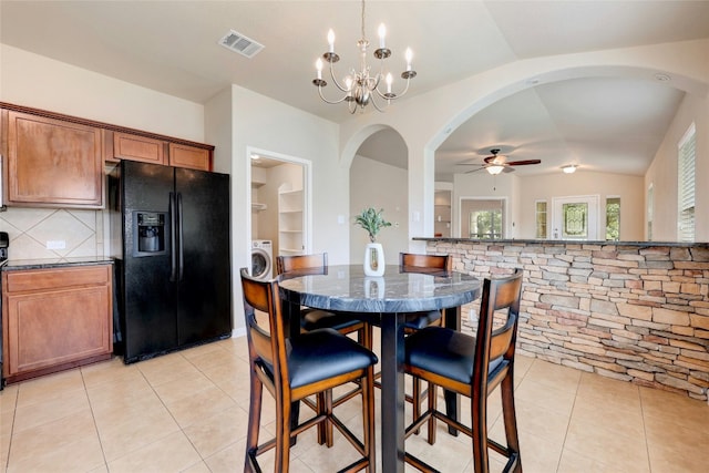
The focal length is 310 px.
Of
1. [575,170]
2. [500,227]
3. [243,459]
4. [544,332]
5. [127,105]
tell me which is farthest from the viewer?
[500,227]

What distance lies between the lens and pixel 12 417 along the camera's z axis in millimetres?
1931

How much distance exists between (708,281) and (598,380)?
3.22 ft

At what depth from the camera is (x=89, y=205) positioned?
2.79 m

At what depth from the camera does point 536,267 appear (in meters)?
2.79

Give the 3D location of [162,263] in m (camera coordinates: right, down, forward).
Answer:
(-1.75, 0.24, 2.84)

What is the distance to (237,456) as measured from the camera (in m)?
1.61

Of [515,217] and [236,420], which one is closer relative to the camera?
[236,420]

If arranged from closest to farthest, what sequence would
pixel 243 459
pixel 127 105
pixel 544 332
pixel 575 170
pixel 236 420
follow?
pixel 243 459
pixel 236 420
pixel 544 332
pixel 127 105
pixel 575 170

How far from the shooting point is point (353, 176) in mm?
6207

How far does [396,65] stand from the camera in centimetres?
290

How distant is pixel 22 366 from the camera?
7.57 feet

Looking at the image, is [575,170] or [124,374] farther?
[575,170]

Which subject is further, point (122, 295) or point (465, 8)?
point (122, 295)

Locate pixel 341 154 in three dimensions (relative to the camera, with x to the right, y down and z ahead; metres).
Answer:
(-0.18, -1.15, 4.38)

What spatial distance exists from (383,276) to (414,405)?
747mm

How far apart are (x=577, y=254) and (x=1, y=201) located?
4532 mm

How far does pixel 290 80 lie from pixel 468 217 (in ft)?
20.8

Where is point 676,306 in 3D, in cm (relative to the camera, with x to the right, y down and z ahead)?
(225, 49, 218)

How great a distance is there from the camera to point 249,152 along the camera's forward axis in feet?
11.2

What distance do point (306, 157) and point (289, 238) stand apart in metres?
1.84

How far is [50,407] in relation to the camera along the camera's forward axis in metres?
2.04

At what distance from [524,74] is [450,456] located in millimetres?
2994
